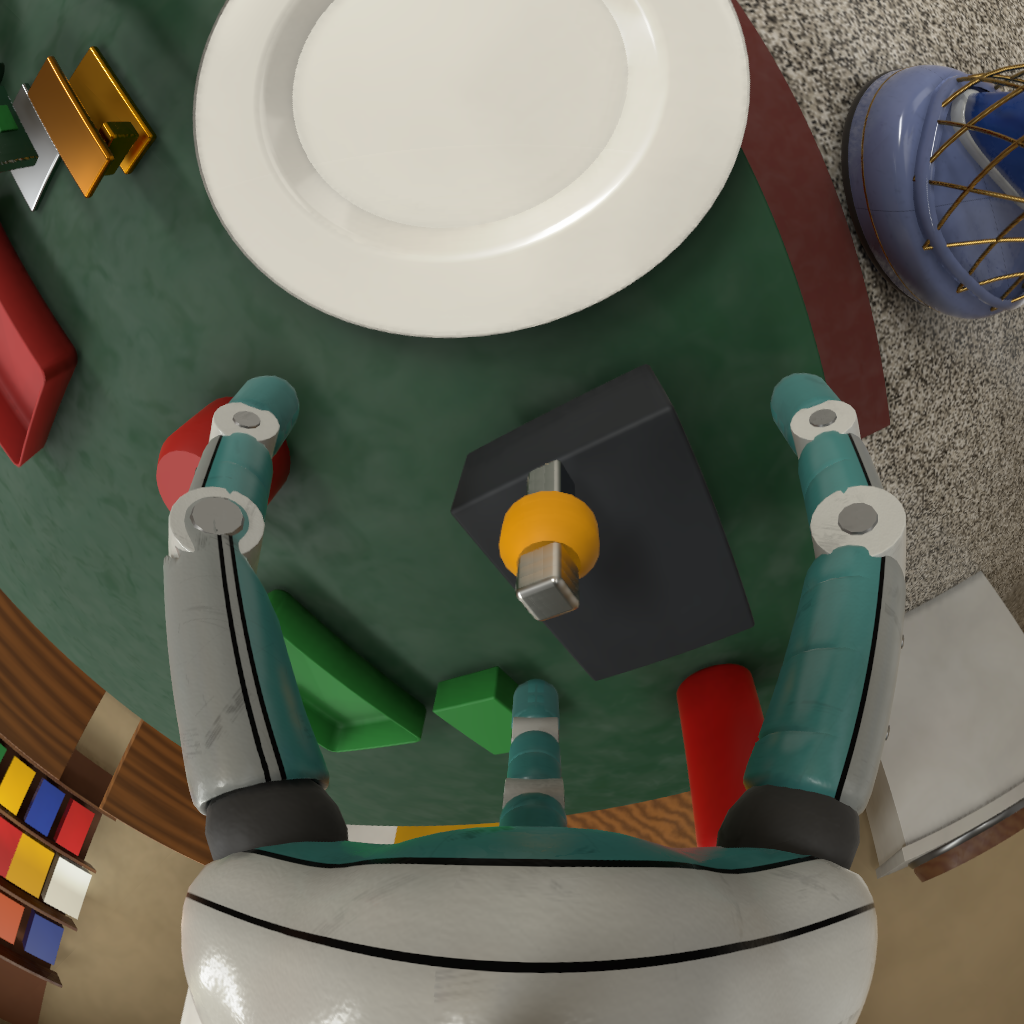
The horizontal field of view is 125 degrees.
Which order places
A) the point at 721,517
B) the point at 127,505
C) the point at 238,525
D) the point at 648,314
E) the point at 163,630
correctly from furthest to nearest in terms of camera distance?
the point at 163,630, the point at 127,505, the point at 721,517, the point at 648,314, the point at 238,525

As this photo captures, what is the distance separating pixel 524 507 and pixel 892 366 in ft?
4.10

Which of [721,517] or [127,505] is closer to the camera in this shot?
[721,517]

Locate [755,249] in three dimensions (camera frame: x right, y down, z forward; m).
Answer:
(0.106, -0.115, 0.163)

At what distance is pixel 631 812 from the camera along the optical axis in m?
1.05

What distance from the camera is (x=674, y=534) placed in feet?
0.57

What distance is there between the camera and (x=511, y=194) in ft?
0.52

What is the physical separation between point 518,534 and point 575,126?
15.9 centimetres

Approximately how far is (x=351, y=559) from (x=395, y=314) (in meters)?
0.17

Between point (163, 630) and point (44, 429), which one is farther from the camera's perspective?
point (163, 630)

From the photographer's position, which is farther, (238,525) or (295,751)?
(238,525)

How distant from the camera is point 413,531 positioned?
0.888 ft

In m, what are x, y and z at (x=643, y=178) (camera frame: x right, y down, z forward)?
(0.049, -0.125, 0.140)

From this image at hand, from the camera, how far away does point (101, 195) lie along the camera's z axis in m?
0.14

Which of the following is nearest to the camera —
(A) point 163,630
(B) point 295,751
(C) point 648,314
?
(B) point 295,751

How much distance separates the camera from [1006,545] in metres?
1.13

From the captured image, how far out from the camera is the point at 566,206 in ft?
0.51

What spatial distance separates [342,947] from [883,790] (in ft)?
6.36

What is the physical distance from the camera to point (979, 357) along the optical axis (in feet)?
2.55

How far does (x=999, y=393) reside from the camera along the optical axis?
81.6 centimetres

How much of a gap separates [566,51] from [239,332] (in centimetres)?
20.1

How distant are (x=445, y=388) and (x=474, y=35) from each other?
0.16 m

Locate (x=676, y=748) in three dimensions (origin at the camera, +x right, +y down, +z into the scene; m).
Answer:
(0.172, 0.247, 0.426)
